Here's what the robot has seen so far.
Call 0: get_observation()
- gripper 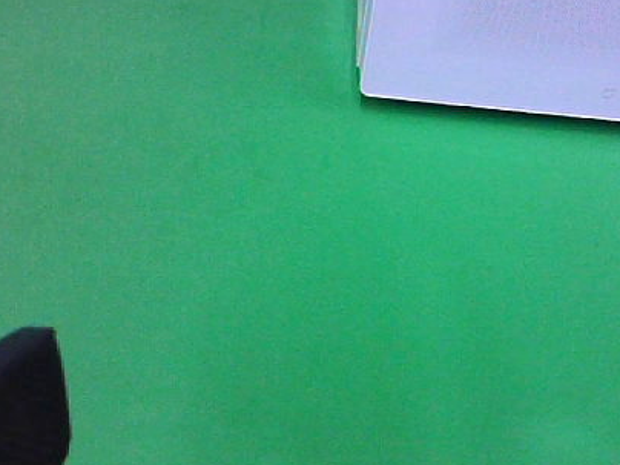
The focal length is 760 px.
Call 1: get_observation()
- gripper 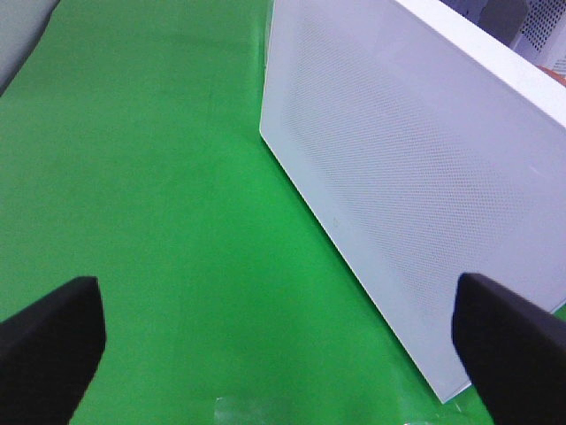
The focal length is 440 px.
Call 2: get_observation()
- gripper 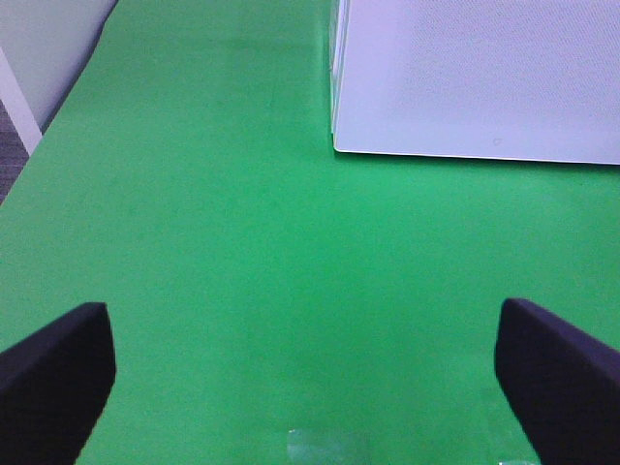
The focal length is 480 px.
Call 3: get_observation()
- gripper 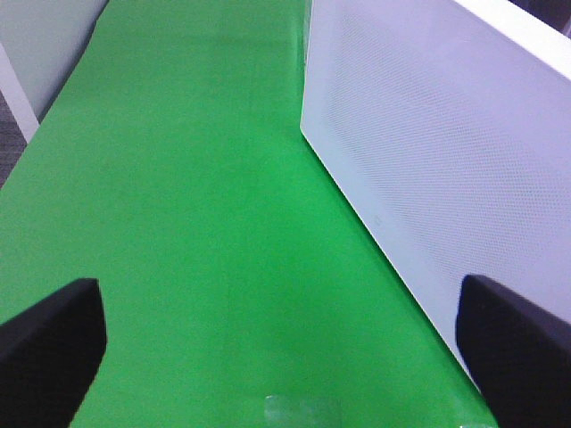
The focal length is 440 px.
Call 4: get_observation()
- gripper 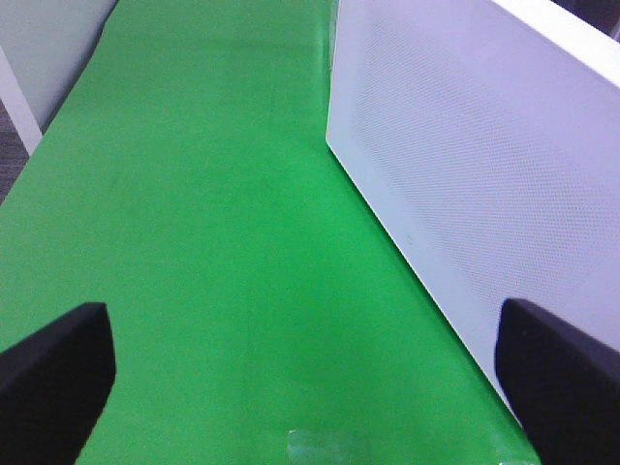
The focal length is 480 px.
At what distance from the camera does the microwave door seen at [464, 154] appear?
Looks like 31.7 centimetres.
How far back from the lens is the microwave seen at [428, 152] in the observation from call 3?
Roughly 31.9 centimetres.
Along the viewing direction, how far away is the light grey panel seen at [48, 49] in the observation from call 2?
58.3 centimetres from the camera.
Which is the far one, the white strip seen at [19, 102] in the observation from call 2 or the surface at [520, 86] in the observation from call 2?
The white strip seen at [19, 102] in the observation from call 2 is farther.
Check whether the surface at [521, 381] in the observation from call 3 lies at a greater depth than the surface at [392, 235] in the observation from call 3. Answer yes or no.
no
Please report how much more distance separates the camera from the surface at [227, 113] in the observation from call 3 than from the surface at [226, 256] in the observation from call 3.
by 14.1 centimetres
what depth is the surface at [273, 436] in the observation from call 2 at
Maybe 33.8 centimetres.
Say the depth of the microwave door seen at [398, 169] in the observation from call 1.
The depth is 31.9 centimetres.
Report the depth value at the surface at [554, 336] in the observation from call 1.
That's 8.5 centimetres.
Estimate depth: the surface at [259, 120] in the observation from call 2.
About 56.9 centimetres.
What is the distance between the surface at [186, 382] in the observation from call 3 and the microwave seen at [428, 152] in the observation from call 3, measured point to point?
That's roughly 25.5 centimetres.
